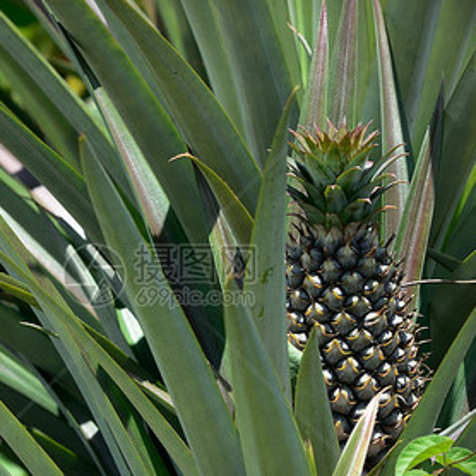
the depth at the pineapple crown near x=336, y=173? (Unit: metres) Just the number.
0.797
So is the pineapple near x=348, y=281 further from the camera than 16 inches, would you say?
Yes.
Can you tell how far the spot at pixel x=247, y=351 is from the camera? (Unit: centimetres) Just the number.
62.7
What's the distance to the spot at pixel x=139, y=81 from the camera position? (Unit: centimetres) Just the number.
89.1
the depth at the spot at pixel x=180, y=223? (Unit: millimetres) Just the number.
955
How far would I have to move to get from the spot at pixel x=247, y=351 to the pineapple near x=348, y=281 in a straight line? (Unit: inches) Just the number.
8.2
